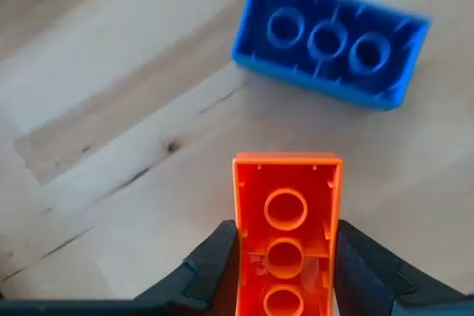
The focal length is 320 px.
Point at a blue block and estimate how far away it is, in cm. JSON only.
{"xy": [331, 49], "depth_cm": 12.0}
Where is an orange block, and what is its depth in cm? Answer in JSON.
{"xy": [285, 261], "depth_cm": 10.0}
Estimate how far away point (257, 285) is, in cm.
10.3
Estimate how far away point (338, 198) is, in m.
0.092
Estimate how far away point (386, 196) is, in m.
0.137
